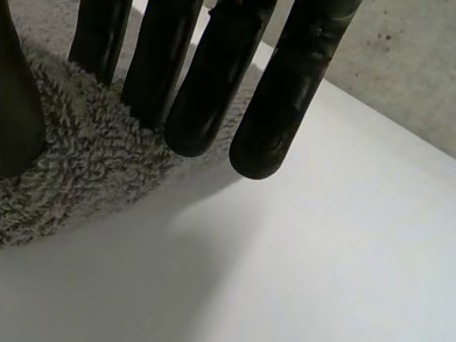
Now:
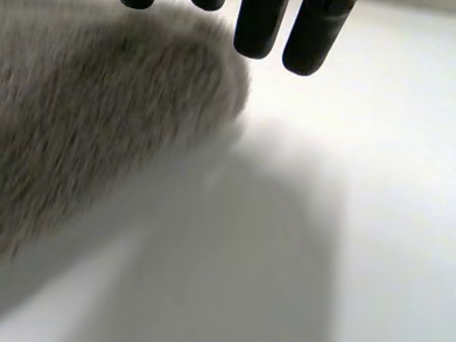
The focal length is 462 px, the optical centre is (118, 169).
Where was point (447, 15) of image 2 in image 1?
[370, 106]
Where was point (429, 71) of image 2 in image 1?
[310, 142]
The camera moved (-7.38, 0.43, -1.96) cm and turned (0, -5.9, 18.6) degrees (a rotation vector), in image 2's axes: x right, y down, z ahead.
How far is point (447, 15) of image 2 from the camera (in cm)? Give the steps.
Match in image 1: (370, 106)
Lens distortion: too large to triangulate
Estimated depth ≈ 55.6 cm
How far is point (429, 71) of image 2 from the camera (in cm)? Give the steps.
Match in image 1: (310, 142)
Lens distortion: too large to triangulate
Estimated depth ≈ 34.6 cm
